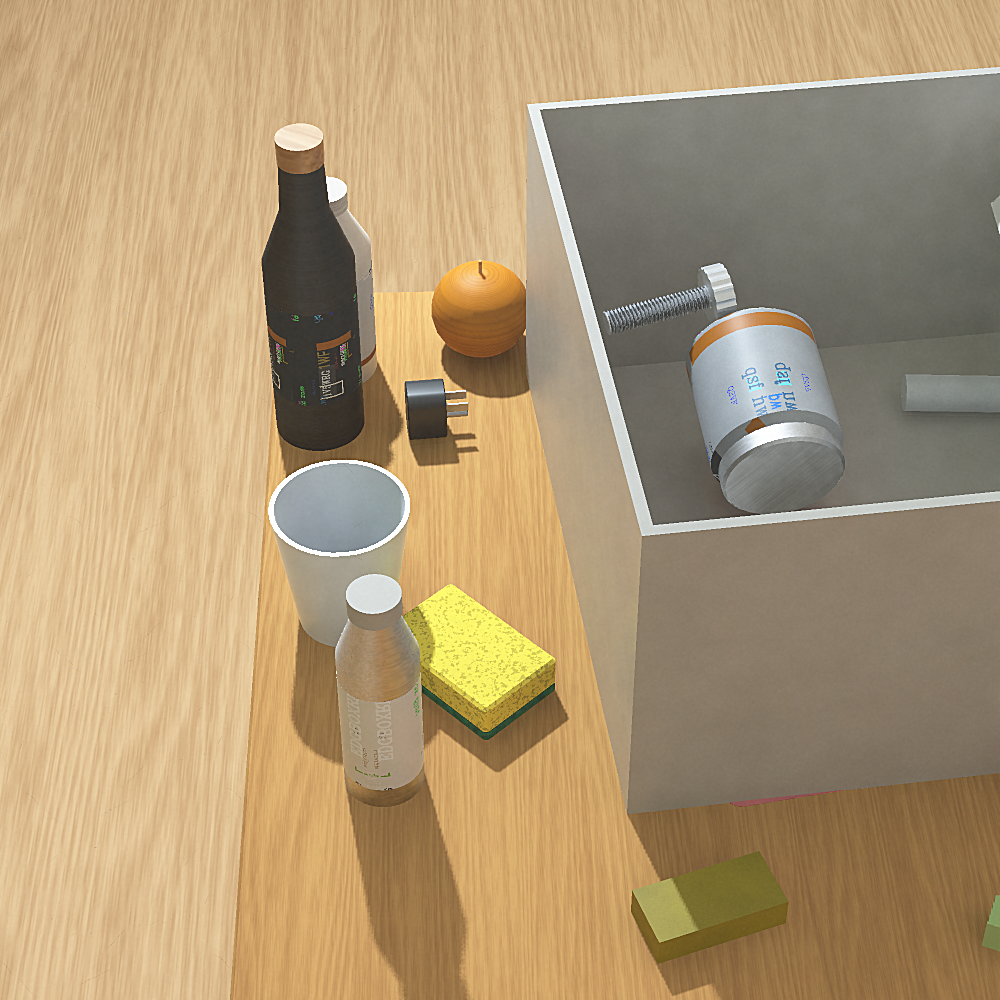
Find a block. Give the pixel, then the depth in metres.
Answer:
(709,907), 1.212 metres

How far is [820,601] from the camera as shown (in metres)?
1.19

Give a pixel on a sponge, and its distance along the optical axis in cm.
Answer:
(477, 662), 133.4 cm

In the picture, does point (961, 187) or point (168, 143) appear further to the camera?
point (168, 143)

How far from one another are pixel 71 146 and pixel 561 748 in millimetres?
2331

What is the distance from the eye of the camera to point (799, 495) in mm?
1409

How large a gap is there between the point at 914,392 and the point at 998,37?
2306 mm

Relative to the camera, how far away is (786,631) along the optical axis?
1198 millimetres

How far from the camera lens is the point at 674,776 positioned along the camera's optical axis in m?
1.27

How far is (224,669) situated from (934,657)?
1.52 meters

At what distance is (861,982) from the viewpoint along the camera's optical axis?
3.935 feet

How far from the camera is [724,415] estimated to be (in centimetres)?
138.8

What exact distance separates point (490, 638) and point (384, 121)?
2246 millimetres

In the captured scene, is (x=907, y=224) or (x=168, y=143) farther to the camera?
(x=168, y=143)

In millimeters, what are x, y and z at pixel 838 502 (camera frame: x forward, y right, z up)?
(1471, 222, -2)

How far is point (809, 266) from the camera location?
1.54 metres

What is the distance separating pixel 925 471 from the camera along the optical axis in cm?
149.3

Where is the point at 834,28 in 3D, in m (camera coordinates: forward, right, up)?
(3.681, 0.548, 0.772)

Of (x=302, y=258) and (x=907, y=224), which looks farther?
(x=907, y=224)
